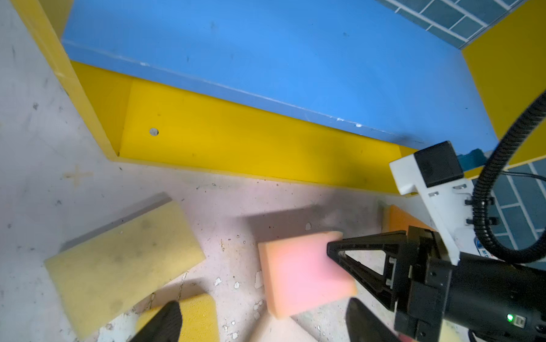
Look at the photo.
From where this photo was taken, how far away is pixel [53, 244]? Report lengths in cm. A rough figure will do. Tell me briefly.

Pixel [53, 244] appears at a camera distance of 18 cm.

Pixel [327, 215] and pixel [357, 20]: which one is nearer to the camera? Answer in a sentence.

From the camera's viewpoint, the closer of pixel [327, 215] and pixel [357, 20] is pixel [357, 20].

Where along the depth axis is pixel [470, 50], counting from the camera? Report lengths in cm. A rough figure will do. Tell me briefly.

The z-distance from the camera to pixel [470, 50] is 37 cm.

ok so pixel [293, 297] and pixel [451, 265], which one is further away from the camera in this shot
Answer in a sentence.

Between pixel [293, 297] and pixel [451, 265], the more distant from the lens is pixel [293, 297].

Pixel [190, 196] is how far from the camera? Report lengths in cm. A rough figure will do. Tell me briefly.

The depth at pixel [190, 196] is 24 cm.

